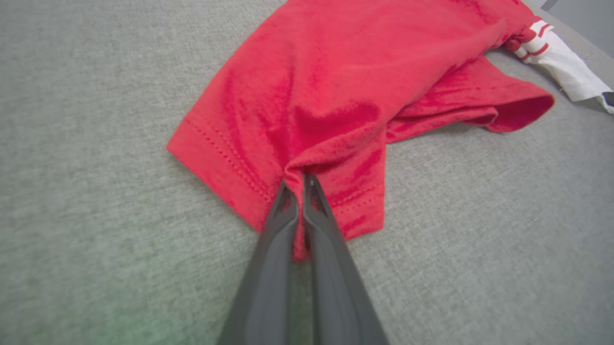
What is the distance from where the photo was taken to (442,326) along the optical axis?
0.083 meters

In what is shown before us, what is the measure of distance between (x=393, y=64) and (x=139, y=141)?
118 millimetres

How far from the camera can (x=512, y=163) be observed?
0.423 feet

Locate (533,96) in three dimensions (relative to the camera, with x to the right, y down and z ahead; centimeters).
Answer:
(12.0, -3.7, 11.9)

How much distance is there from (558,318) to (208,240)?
0.491 ft

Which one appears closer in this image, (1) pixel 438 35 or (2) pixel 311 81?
(2) pixel 311 81

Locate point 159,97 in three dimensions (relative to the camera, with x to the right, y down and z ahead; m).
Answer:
(-0.065, -0.031, 0.103)

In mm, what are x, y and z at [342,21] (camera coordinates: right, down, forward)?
(23, -89, 143)

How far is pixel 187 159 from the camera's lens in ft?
0.294

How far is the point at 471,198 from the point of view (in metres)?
0.111

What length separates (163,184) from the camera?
8.6cm

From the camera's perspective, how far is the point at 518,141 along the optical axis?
0.139 m

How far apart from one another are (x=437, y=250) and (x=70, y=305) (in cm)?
12.8

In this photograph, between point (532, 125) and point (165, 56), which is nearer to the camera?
point (165, 56)

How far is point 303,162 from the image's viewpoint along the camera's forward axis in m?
0.091

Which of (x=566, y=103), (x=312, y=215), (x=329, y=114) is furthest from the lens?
(x=566, y=103)

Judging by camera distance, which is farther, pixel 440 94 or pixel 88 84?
pixel 440 94

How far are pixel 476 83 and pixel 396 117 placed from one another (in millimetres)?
62

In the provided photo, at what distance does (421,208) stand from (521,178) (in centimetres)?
7.3

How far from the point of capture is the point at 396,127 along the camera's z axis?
118 millimetres

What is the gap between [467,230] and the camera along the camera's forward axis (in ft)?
0.339

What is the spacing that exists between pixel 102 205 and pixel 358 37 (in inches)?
5.80

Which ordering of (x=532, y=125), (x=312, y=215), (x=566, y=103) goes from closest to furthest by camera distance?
(x=312, y=215) → (x=532, y=125) → (x=566, y=103)
